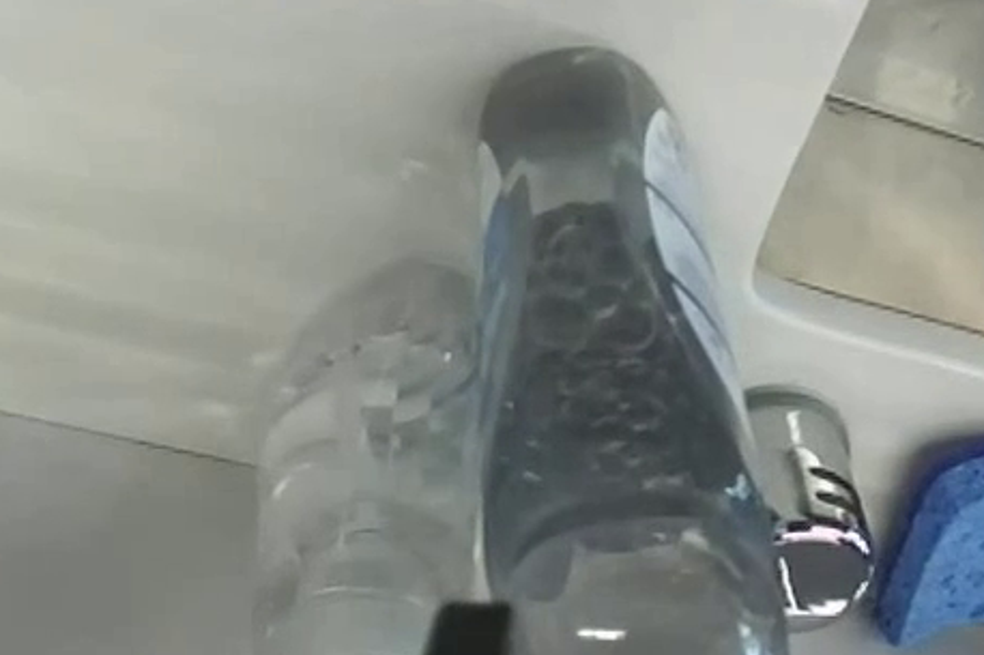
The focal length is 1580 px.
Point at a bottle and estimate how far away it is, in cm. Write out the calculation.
Location: (634, 578)
Opposite edges: (484, 520), (754, 484)
Apparent span = sqrt((754 - 484)^2 + (520 - 484)^2) = 272 px
Physical span ≈ 4.7 cm
Distance = focal length * physical span / apparent span = 1580 * 4.7 / 272 = 27.3 cm
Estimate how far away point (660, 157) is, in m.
0.344
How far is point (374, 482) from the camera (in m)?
0.352
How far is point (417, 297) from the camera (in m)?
0.406
